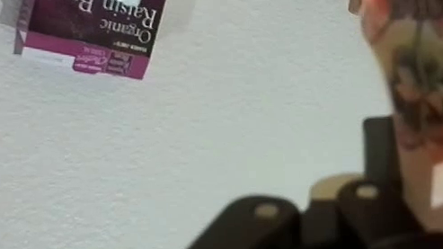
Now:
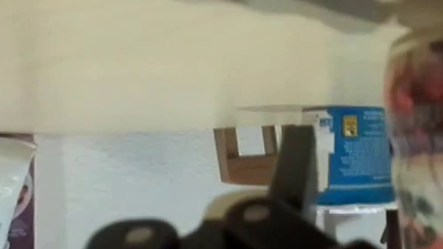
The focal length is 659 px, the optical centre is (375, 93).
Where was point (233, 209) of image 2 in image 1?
on the gripper
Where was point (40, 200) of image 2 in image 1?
out of view
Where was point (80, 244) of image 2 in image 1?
[202, 20]
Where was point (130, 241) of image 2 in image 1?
on the gripper
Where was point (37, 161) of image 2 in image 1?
out of view
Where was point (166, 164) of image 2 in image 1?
out of view
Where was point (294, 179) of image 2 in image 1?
on the gripper
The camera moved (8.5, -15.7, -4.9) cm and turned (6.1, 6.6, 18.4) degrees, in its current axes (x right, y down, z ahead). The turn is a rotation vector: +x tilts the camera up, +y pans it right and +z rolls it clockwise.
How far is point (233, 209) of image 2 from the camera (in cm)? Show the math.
In image 1: it moves with the camera, so can't triangulate
Depth by eye ≈ 11.6 cm
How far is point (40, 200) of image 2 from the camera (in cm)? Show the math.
In image 1: out of view, so can't triangulate
Depth by eye ≈ 114.9 cm
